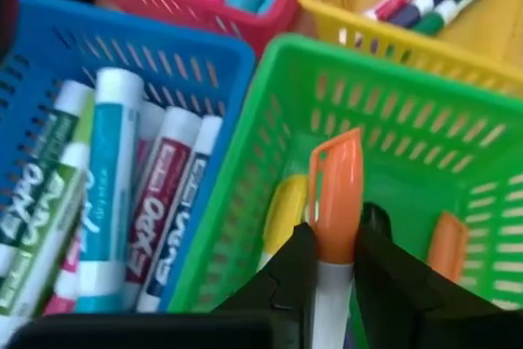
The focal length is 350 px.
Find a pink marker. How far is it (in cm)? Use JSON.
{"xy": [171, 150], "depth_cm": 15.8}
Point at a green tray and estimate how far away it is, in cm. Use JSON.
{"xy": [471, 150], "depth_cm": 14.8}
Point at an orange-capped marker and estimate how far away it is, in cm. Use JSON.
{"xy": [335, 224], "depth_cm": 9.6}
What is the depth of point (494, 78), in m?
0.127
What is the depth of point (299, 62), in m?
0.131
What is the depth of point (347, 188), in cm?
9.6
